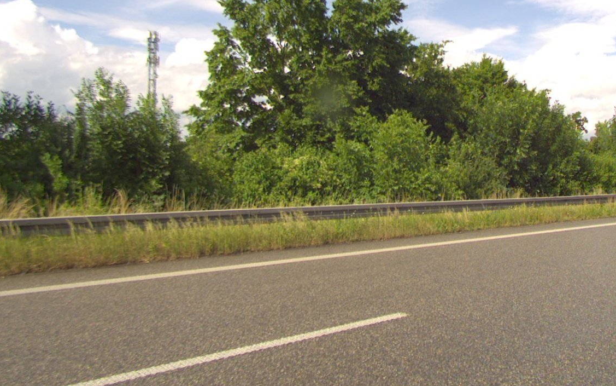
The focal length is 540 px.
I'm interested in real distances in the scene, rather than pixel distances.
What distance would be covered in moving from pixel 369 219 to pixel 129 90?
6159mm

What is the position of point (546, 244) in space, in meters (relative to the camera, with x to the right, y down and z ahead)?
(4.96, 1.05, 10.80)

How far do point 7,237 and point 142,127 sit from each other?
5.46 m

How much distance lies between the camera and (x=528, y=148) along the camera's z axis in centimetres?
2050

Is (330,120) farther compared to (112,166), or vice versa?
(330,120)

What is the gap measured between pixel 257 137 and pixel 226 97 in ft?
6.96

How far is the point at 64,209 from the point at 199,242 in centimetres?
303

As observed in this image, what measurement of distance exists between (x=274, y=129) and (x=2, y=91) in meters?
11.1

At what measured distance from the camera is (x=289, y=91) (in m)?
22.6

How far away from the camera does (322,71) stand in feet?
67.6

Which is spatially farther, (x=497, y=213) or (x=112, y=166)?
(x=497, y=213)

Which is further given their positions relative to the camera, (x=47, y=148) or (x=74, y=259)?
(x=47, y=148)

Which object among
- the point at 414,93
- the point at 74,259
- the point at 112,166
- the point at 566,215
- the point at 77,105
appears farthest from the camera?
the point at 414,93

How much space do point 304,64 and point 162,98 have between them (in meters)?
9.23

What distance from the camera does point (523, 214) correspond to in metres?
15.5

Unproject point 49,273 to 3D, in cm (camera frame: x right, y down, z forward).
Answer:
(-371, 111, 859)

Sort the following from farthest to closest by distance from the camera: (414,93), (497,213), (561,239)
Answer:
(414,93) > (497,213) > (561,239)

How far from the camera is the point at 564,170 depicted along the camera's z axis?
2284cm

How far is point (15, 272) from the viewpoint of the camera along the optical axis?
856cm

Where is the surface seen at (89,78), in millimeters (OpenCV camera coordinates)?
(-4571, -2349, 12199)

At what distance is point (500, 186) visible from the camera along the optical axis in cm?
2032

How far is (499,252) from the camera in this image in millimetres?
9879

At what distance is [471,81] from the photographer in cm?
2571
